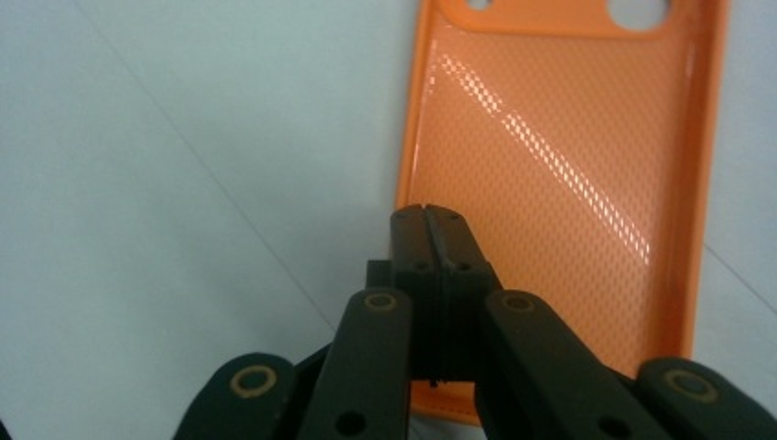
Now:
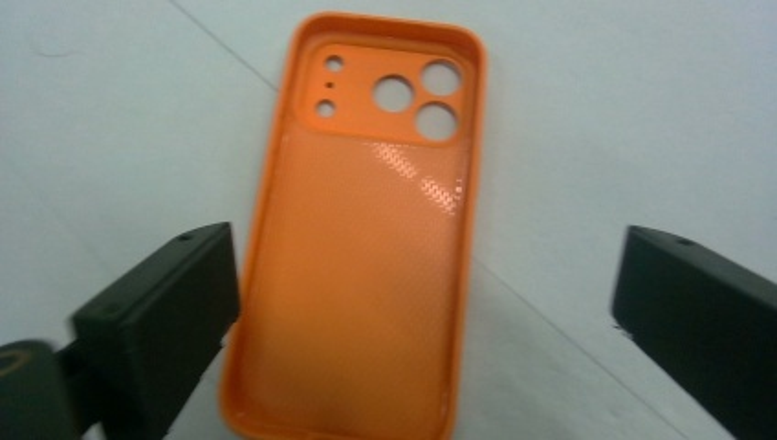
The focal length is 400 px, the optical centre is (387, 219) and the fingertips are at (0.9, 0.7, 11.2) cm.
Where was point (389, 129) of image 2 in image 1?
[572, 21]
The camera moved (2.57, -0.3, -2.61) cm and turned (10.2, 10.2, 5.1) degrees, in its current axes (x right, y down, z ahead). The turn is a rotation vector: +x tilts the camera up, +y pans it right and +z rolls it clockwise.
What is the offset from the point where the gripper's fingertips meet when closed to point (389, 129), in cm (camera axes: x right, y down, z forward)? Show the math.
In image 1: (572, 21)
Lens distortion: small
Corrected for the turn = (572, 21) rotated by (-10.2, -10.2, -5.1) degrees = (469, 101)
Parallax in x = 469 - 389 = 80 px
Pixels from centre = 469 - 387 = 82 px
Depth = (focal length · move right - pixels from centre · move ahead) / parallax = (400 · 2.57 - 82 · (-2.61)) / 80 = (1028 - (-214.02)) / 80 = 1242.02 / 80 = 15.5 cm
Right of the camera = (x - centre x) · depth / focal length = (389 - 387) · 15.5 / 400 = 0.1 cm
Down from the camera = (y - centre y) · depth / focal length = (129 - 219) · 15.5 / 400 = -3.5 cm
From the fingertips = (right, down, depth) - fingertips = (0.1, -3.5, 15.5) - (0.9, 0.7, 11.2) = (-0.8, -4.2, 4.3) cm
Between the fingers? no
